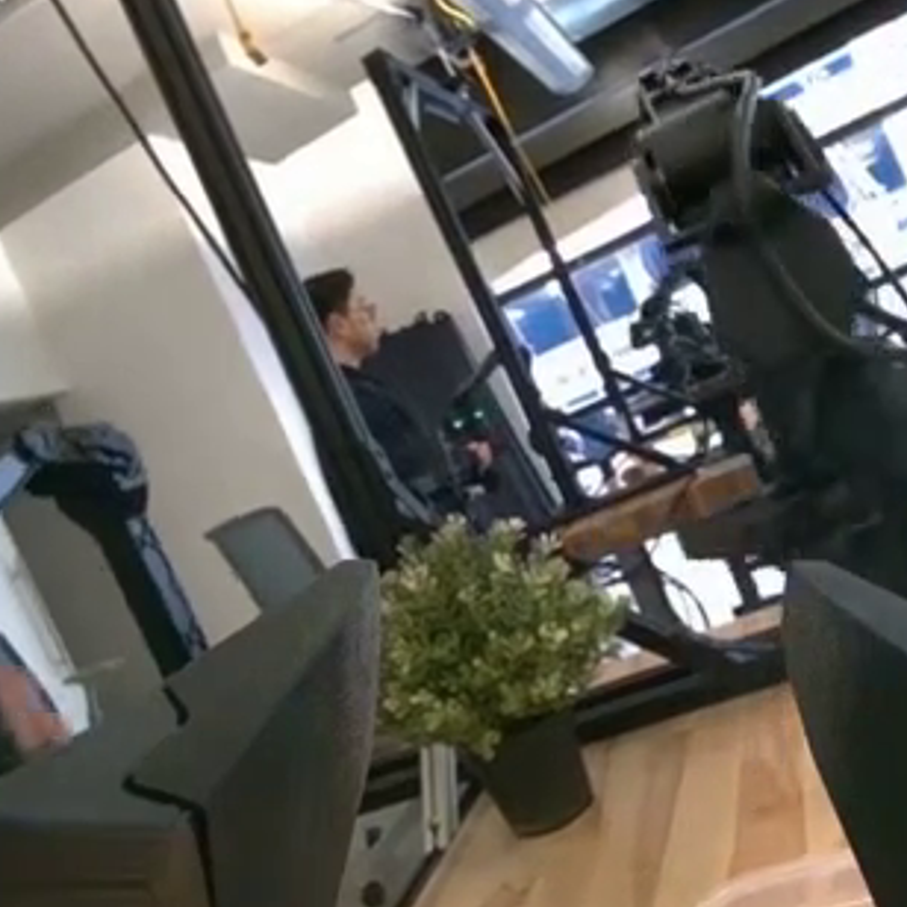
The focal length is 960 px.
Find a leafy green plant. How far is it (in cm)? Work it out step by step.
Position in the image: (499, 622)
Edge pixels: (427, 743), (533, 542)
Span in pixels = √((533 − 427)² + (743 − 542)²) = 227 px
Real span ≈ 15.0 cm
Depth = focal length × real span / span in pixels = 960 × 15.0 / 227 = 63.4 cm
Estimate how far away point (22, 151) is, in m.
3.996
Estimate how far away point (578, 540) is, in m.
1.880
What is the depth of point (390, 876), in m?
0.717
